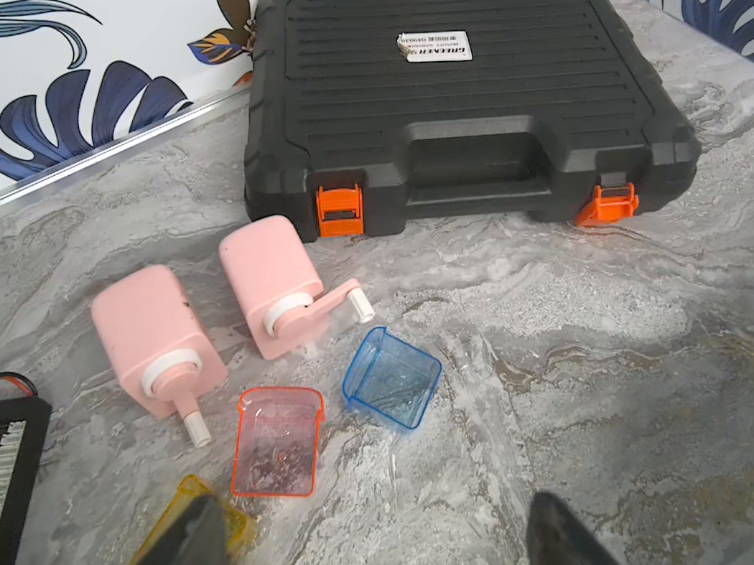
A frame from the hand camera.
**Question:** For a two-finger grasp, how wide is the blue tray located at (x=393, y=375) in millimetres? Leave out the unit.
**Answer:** 64

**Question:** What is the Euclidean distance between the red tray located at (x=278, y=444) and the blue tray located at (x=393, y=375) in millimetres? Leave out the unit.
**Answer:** 92

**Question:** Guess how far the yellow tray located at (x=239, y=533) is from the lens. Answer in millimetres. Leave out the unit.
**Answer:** 299

